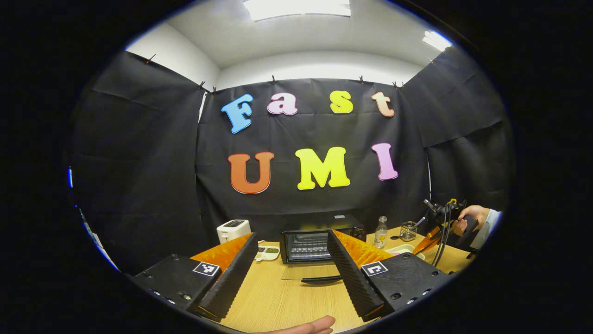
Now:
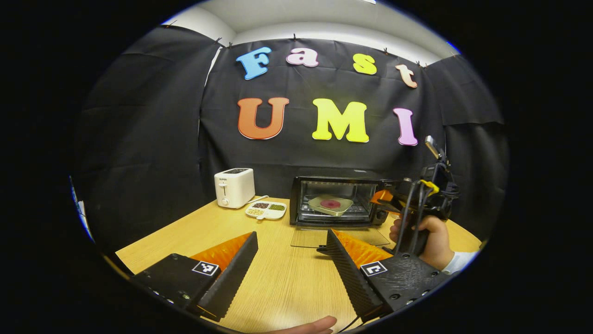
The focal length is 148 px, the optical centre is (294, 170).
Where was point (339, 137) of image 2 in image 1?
[322, 185]
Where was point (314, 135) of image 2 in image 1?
[299, 186]
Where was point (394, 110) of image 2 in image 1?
[373, 147]
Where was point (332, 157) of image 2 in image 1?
[318, 203]
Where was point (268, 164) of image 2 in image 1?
[262, 215]
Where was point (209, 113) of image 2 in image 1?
[203, 168]
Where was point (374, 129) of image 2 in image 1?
[354, 170]
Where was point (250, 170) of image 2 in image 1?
[246, 222]
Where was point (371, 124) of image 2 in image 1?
[351, 166]
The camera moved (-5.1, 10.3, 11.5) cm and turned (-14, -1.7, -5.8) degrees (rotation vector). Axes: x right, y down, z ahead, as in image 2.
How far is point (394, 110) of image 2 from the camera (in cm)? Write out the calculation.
Same point in image 1: (373, 147)
Lens distortion: too large to triangulate
Depth by eye ≈ 70.4 cm
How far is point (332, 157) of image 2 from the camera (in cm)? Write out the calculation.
Same point in image 1: (318, 203)
Lens distortion: too large to triangulate
Depth by eye ≈ 78.8 cm
